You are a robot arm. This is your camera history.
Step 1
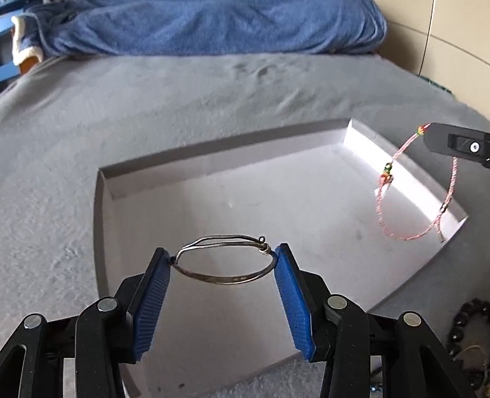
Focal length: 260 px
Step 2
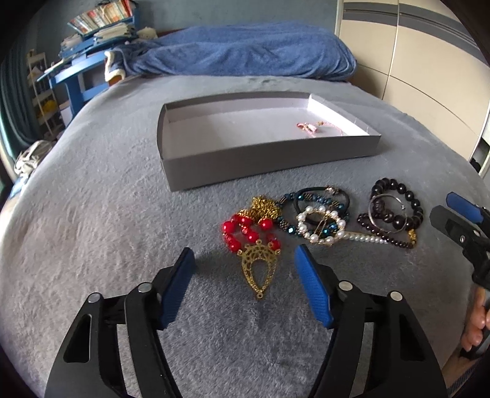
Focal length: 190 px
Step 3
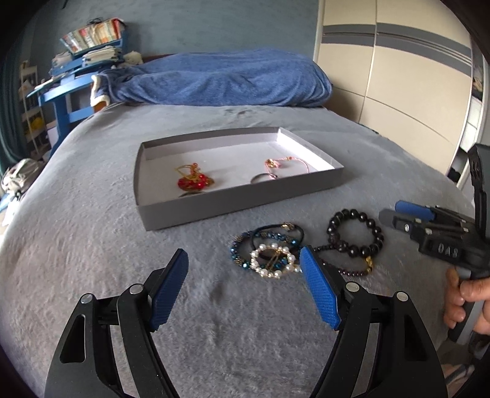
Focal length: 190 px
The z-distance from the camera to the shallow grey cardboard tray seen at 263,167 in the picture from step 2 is 18 centimetres.
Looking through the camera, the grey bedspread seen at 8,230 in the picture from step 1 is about 18 centimetres away.
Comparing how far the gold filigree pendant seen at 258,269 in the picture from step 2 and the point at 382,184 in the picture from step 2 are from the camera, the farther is the point at 382,184 in the picture from step 2.
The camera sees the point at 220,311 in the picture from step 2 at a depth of 10 centimetres.
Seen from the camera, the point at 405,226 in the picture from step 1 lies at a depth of 22 centimetres.
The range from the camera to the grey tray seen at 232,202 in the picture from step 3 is 21 centimetres.
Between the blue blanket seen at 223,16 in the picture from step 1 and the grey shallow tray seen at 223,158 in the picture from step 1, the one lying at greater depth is the blue blanket.
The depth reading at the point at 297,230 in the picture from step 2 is 14 centimetres.
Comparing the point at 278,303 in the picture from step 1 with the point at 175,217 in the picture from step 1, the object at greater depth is the point at 175,217 in the picture from step 1.
